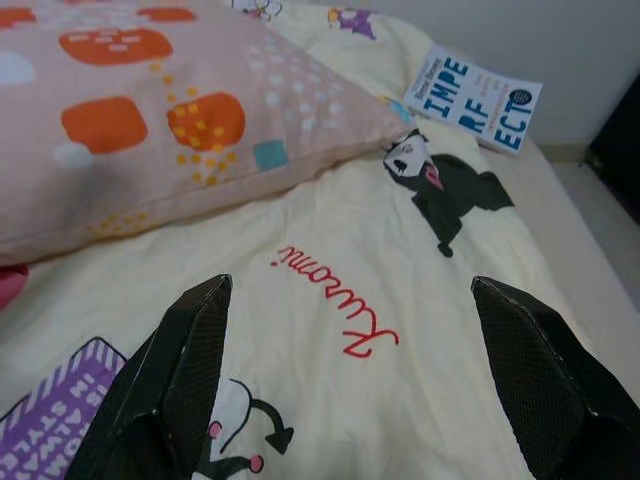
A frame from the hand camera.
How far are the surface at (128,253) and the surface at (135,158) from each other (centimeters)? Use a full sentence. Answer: The surface at (128,253) and the surface at (135,158) are 8.6 cm apart.
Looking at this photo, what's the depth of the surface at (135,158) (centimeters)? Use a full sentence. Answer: The image puts the surface at (135,158) at a depth of 36.2 cm.
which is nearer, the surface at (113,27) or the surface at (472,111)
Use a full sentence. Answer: Of the surface at (113,27) and the surface at (472,111), the camera is closer to the surface at (113,27).
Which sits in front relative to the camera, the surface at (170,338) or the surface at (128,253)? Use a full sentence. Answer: Of the surface at (170,338) and the surface at (128,253), the shallower in depth is the surface at (170,338).
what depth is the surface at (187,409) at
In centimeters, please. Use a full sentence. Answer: Relative to the camera, the surface at (187,409) sits at a depth of 7.8 cm.
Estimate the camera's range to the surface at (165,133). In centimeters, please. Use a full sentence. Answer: In camera coordinates, the surface at (165,133) has a depth of 37.7 cm.
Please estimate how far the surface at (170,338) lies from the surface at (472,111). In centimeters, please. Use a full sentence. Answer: Between the surface at (170,338) and the surface at (472,111), the distance is 72.0 cm.
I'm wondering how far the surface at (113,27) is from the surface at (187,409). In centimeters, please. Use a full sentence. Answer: The real-world distance between the surface at (187,409) and the surface at (113,27) is approximately 46.5 cm.
